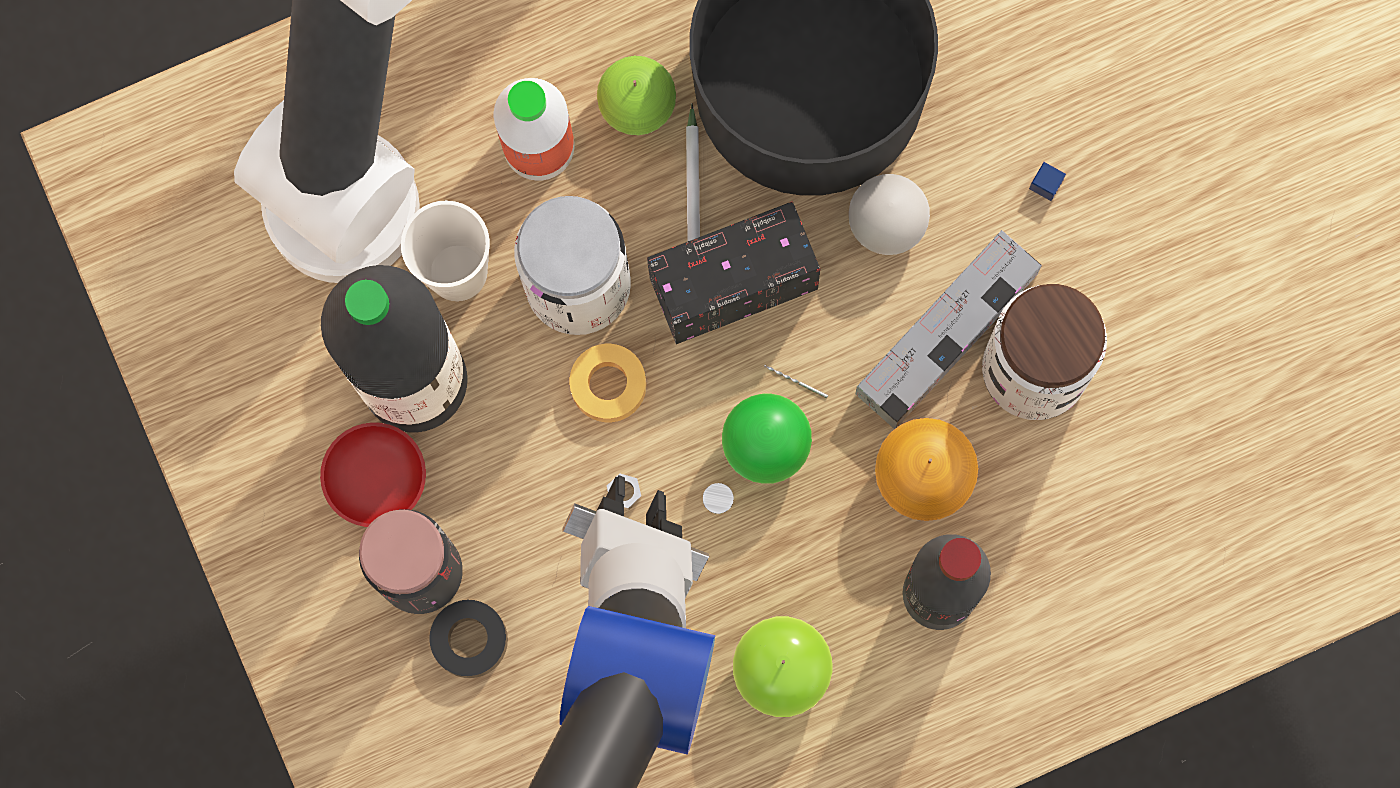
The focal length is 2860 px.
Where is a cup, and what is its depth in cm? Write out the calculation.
Position in the image: (447, 249)
Endpoints: (445, 201), (445, 298)
Span in pixels = 298 − 201 = 97 px
Real span ≈ 7.9 cm
Depth = focal length × real span / span in pixels = 2860 × 7.9 / 97 = 232.9 cm
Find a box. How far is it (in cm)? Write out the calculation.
Position in the image: (734, 272)
Endpoints: (659, 301), (809, 243)
Span in pixels = √((809 − 659)² + (301 − 243)²) = 161 px
Real span ≈ 13.0 cm
Depth = focal length × real span / span in pixels = 2860 × 13.0 / 161 = 230.9 cm
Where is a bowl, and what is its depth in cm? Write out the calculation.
Position in the image: (372, 472)
Endpoints: (323, 491), (421, 453)
Span in pixels = √((421 − 323)² + (491 − 453)²) = 105 px
Real span ≈ 8.6 cm
Depth = focal length × real span / span in pixels = 2860 × 8.6 / 105 = 234.2 cm
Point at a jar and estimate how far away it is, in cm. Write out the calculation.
Position in the image: (573, 265)
Endpoints: (520, 278), (625, 252)
Span in pixels = √((625 − 520)² + (278 − 252)²) = 108 px
Real span ≈ 8.4 cm
Depth = focal length × real span / span in pixels = 2860 × 8.4 / 108 = 222.4 cm
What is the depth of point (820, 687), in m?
2.257
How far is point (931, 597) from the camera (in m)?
2.175
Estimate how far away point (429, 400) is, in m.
2.251
